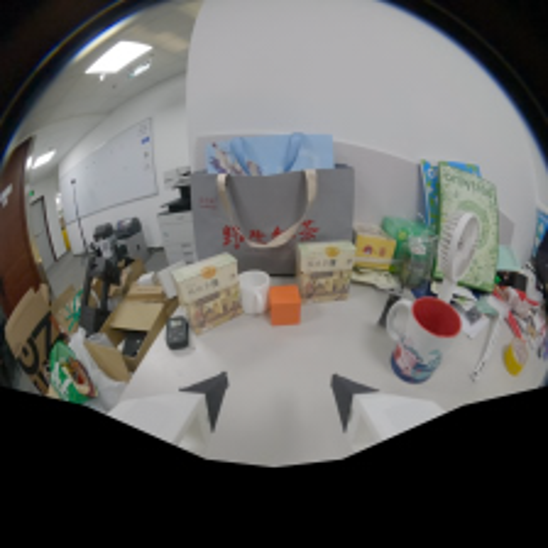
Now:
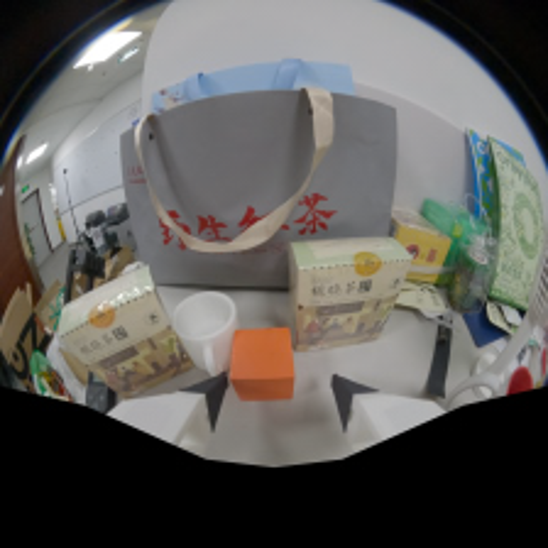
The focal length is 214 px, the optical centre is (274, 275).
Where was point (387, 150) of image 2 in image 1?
[347, 194]
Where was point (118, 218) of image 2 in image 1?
[128, 232]
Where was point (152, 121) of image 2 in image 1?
[228, 177]
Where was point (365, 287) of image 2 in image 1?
[333, 263]
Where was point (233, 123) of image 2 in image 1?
[272, 187]
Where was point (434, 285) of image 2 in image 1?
[389, 272]
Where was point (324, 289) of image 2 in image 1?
[313, 263]
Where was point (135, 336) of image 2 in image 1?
[221, 285]
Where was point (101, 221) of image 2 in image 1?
[110, 233]
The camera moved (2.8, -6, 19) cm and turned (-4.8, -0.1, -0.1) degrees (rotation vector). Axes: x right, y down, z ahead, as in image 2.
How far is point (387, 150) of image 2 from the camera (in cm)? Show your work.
Same point in image 1: (347, 194)
Lens distortion: too large to triangulate
Depth ~ 15.7 cm
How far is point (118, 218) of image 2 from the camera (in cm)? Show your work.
Same point in image 1: (128, 232)
Lens distortion: too large to triangulate
Depth ~ 222.6 cm
